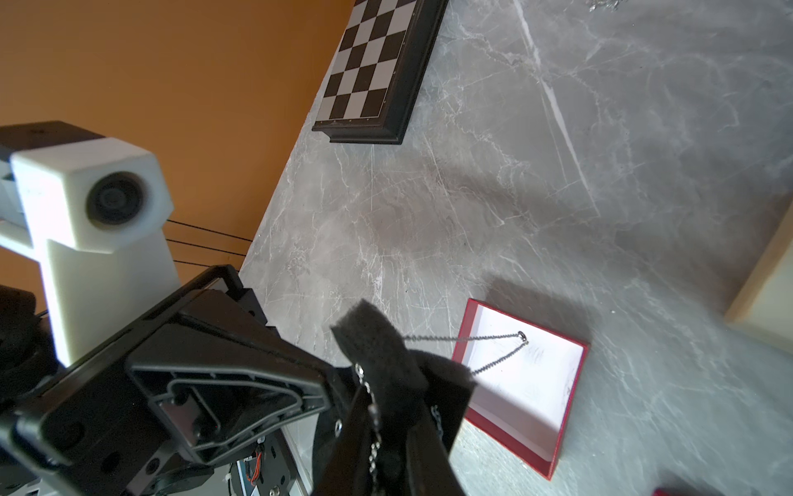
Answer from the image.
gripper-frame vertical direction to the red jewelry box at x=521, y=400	Down
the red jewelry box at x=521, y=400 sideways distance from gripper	Right: 4.0 in
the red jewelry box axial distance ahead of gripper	3.1 in
